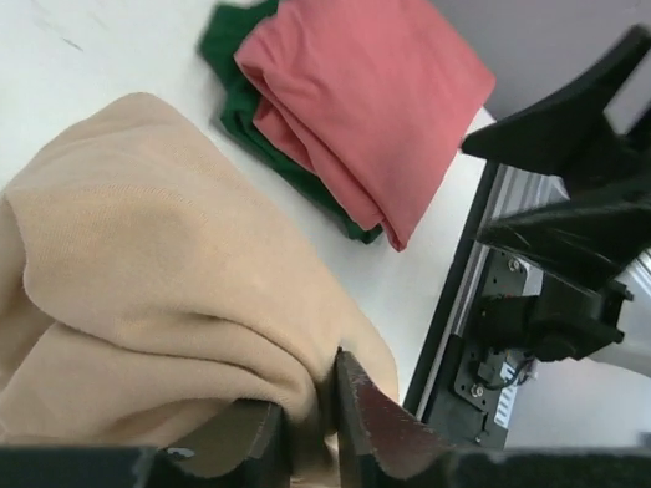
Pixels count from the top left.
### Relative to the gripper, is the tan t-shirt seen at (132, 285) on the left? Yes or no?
Yes.

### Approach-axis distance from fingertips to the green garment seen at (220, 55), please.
Approximately 0.333 m.

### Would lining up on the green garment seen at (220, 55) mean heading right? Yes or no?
No.

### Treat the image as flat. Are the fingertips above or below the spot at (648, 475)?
Above.

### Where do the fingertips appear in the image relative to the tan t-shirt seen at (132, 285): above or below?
Below.

